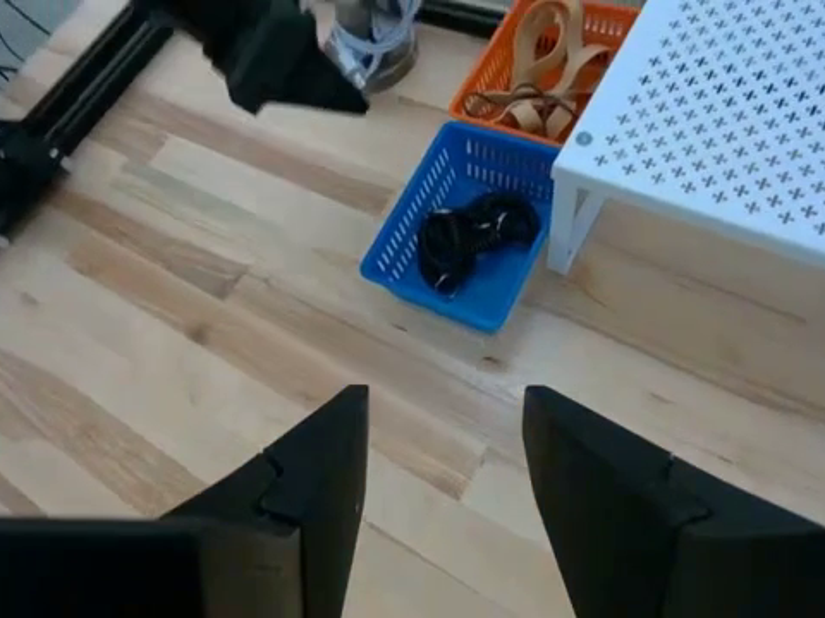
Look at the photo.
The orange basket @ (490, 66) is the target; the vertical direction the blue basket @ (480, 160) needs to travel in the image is up.
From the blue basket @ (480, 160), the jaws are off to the left as seen in the photo.
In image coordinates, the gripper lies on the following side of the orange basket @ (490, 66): left.
